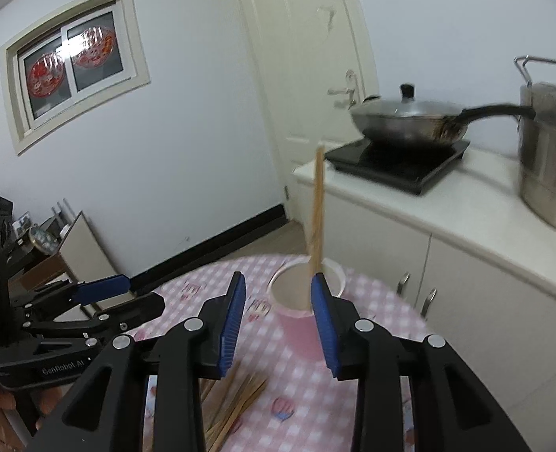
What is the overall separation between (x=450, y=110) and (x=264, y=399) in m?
0.67

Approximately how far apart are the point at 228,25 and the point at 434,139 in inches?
60.76

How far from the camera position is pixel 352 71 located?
81.3 cm

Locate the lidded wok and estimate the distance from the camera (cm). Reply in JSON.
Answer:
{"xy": [405, 118], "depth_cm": 39.7}

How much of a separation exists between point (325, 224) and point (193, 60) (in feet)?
4.45

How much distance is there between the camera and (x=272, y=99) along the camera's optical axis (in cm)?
138.7

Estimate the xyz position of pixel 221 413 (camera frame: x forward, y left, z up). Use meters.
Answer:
(0.224, 0.067, -0.224)

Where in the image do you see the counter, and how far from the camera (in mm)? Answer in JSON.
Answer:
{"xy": [476, 213], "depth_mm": 318}

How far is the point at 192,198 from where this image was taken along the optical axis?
5.132 feet

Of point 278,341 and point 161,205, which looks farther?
point 161,205

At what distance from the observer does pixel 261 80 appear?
1.39 metres

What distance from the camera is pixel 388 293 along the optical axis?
1.077 feet

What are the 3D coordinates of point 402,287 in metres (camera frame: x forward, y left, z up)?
(0.438, -0.249, -0.126)

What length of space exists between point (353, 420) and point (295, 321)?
136 mm

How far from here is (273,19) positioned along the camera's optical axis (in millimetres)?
984

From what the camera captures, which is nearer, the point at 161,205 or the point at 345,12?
the point at 345,12

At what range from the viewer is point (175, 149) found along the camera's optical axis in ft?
4.56

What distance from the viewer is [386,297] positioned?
322 mm

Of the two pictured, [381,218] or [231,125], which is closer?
[381,218]
